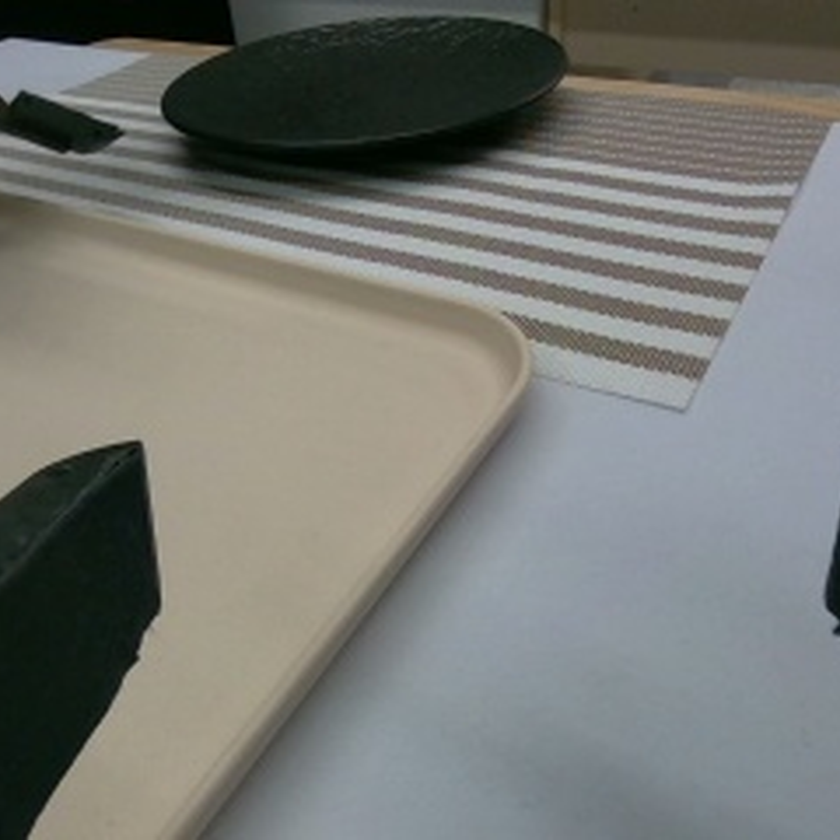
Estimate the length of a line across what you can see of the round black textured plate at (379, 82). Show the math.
Physical span: about 20.0 cm
Edge pixels: (166, 113), (565, 56)
Span in the image = sqrt((565 - 166)^2 + (113 - 56)^2) = 403 px
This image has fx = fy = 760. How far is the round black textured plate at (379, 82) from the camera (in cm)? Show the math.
Depth = focal length * physical span / span in the image = 760 * 20.0 / 403 = 37.7 cm
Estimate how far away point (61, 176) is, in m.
0.377
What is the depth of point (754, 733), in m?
0.139
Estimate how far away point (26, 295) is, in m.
0.281
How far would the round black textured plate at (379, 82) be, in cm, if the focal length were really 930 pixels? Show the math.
Depth = focal length * physical span / span in the image = 930 * 20.0 / 403 = 46.2 cm
